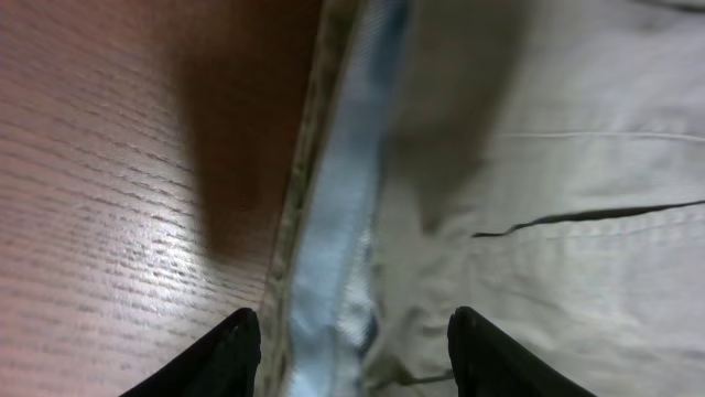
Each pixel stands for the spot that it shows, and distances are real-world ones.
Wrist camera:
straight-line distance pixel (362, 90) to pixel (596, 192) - 4 inches
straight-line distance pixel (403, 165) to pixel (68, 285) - 5 inches
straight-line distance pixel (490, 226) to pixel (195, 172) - 4 inches
